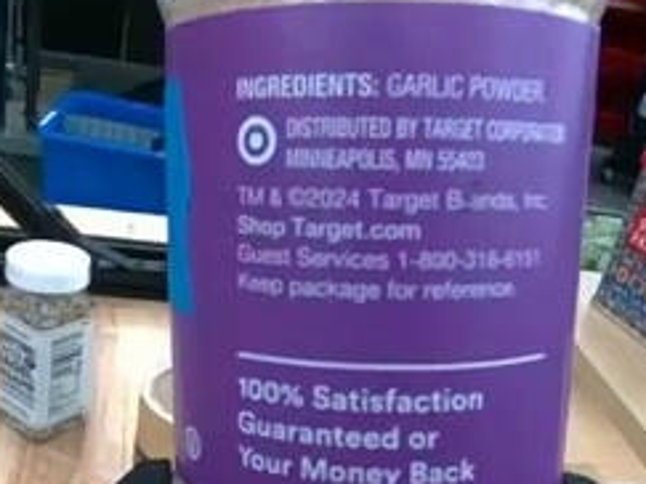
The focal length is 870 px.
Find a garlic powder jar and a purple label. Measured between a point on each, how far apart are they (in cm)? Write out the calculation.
Garlic powder jar: pixel (368, 222), depth ≈ 8.0 cm
Purple label: pixel (362, 331), depth ≈ 8.2 cm
Gap across the image ≈ 1.0 cm
Depth gap = 8.2 − 8.0 = 0.2 cm
Distance = √(gap across the image² + depth gap²) = √(1.0² + 0.2²) = 1.0 cm
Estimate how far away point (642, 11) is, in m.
4.076
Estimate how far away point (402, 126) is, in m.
0.078
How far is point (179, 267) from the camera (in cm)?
9.4
